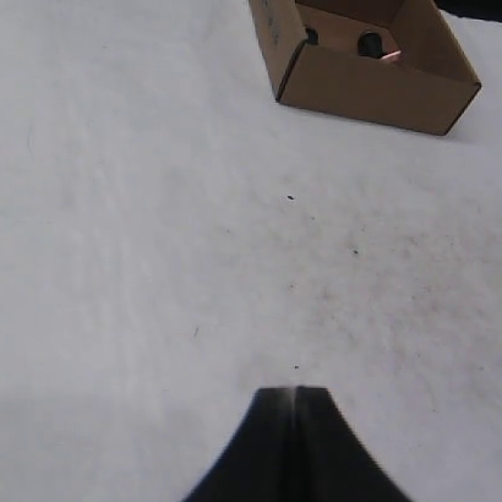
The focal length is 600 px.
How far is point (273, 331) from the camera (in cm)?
30.3
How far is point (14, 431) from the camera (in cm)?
22.8
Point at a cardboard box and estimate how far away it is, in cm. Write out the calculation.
Pixel: (424, 92)
Endpoints: (267, 67), (470, 67)
Size in the image = 470 - 267 = 203 px
True size ≈ 15.9 cm
Depth = focal length * true size / size in the image = 600 * 15.9 / 203 = 47.0 cm
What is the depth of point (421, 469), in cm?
28.6
